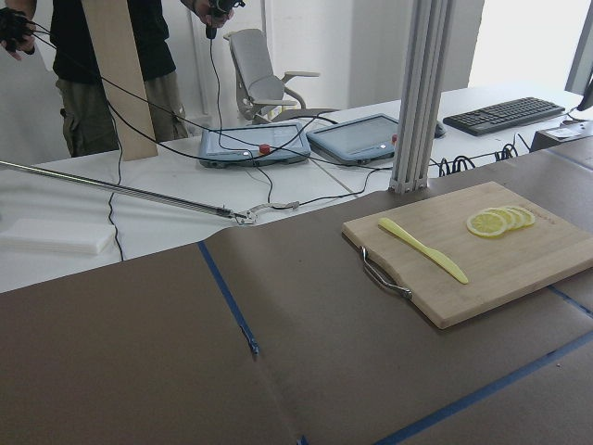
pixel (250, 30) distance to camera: 216.3 cm
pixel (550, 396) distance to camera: 44.4 cm
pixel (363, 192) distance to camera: 101.4 cm
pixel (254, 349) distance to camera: 49.6 cm
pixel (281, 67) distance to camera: 263.1 cm
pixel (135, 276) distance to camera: 60.6 cm
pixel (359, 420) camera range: 42.5 cm
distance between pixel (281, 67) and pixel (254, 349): 240.4 cm
